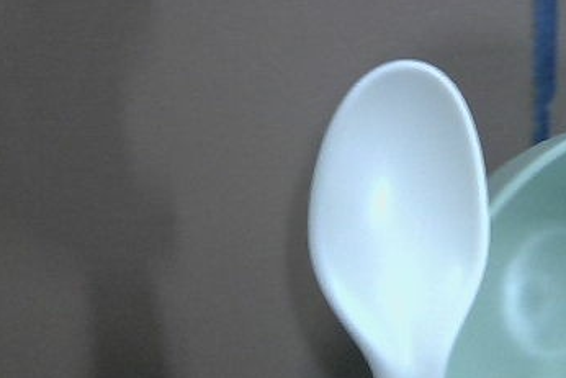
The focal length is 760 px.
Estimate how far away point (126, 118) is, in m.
0.227
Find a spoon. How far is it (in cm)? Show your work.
Position in the image: (398, 202)
Edge pixels: (323, 288), (476, 288)
Size in pixels = 476 - 323 = 153 px
True size: about 3.3 cm
Depth = focal length * true size / size in pixels = 760 * 3.3 / 153 = 16.4 cm
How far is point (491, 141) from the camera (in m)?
0.263
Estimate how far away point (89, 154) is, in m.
0.225
